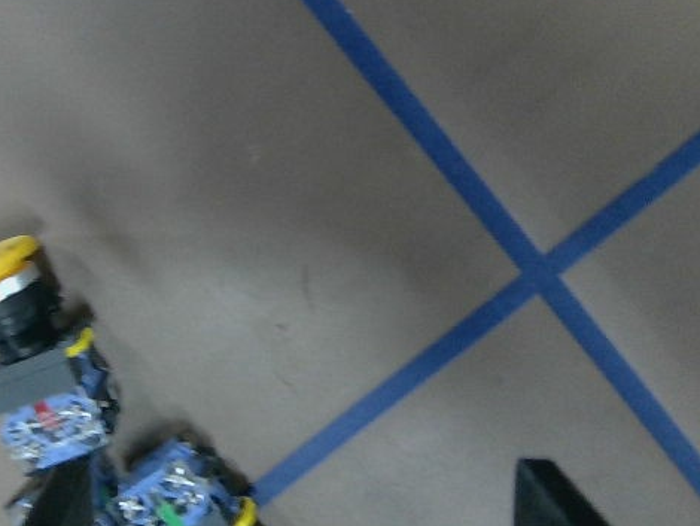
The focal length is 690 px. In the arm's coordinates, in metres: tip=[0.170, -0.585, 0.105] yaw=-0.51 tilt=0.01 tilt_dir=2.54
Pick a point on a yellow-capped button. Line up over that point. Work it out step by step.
Yellow-capped button: at (5, 257)
Going straight down, the gripper lands at: (290, 338)
Offset right in the image ~ -0.102 m
Offset up in the image ~ 0.037 m
Image right, in the arm's axes = (cos(yaw), sin(yaw)) = (cos(-0.51), sin(-0.51)) = (0.873, -0.488)
Image up, in the arm's axes = (-sin(yaw), cos(yaw)) = (0.488, 0.873)
Move = offset right * image right + offset up * image up = -0.102 * (0.873, -0.488) + 0.037 * (0.488, 0.873) = (-0.071, 0.082) m
Target = tip + move = (0.170, -0.585) + (-0.071, 0.082) = (0.099, -0.503) m
Distance to move = sqrt((-0.071)**2 + 0.082**2) = 0.108 m
Lined up to begin with (within 0.02 m)? 0.108 >= 0.02, so no
